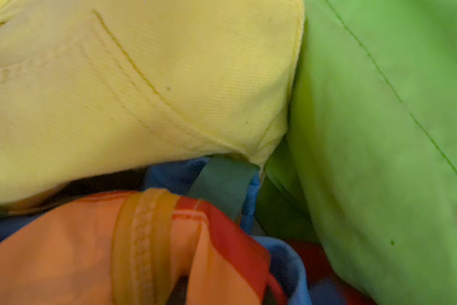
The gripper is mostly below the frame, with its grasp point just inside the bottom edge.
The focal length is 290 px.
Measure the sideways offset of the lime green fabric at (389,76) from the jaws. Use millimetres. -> 73 millimetres to the right or so.
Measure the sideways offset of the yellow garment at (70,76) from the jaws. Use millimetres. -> 48 millimetres to the left or so.
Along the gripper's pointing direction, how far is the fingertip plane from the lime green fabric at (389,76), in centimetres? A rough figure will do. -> 6 centimetres along the approach axis.
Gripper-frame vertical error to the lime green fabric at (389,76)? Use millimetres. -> Shift 50 millimetres up.
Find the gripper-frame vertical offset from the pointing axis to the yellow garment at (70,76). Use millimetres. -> Move 59 millimetres up.
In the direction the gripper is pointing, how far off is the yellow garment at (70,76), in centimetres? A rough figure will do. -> 3 centimetres along the approach axis.
